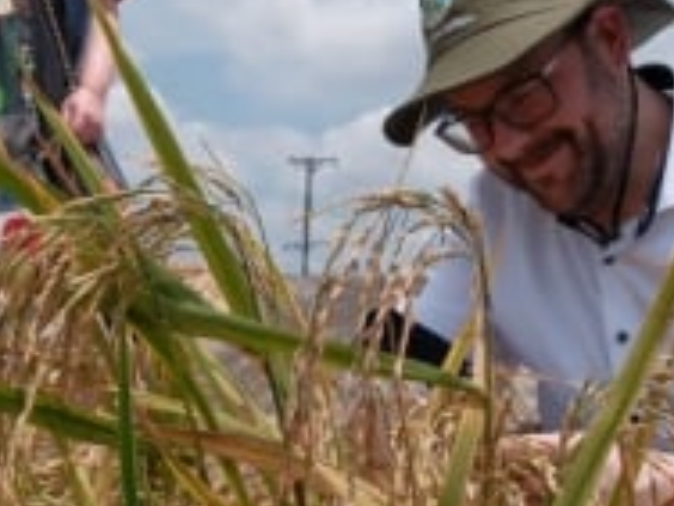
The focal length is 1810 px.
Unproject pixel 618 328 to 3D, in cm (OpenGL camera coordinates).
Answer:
(32, -9, -208)

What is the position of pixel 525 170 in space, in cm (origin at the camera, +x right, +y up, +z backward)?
(20, 9, -197)

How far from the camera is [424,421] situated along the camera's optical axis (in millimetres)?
909

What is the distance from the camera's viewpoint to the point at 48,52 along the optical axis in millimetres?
3204

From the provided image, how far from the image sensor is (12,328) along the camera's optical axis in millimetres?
802

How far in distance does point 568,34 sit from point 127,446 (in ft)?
4.10

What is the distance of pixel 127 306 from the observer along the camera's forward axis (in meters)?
0.80

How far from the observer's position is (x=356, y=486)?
2.72 feet

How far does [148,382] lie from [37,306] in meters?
0.09

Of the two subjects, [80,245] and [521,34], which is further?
[521,34]

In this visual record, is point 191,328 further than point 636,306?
No

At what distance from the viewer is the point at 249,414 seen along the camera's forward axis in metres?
0.87

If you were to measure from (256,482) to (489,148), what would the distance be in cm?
113

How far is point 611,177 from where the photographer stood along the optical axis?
2063mm

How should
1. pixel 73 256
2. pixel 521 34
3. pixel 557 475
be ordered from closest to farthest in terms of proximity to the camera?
pixel 73 256
pixel 557 475
pixel 521 34

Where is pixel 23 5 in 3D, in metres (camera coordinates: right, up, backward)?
(-0.55, 0.43, -3.14)

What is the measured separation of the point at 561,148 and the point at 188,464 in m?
1.19

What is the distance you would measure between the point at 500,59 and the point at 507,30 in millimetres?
57

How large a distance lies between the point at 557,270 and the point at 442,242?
127 centimetres

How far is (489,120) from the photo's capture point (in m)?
1.92

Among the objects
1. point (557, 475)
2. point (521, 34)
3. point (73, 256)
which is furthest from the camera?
point (521, 34)

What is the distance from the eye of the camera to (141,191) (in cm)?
82
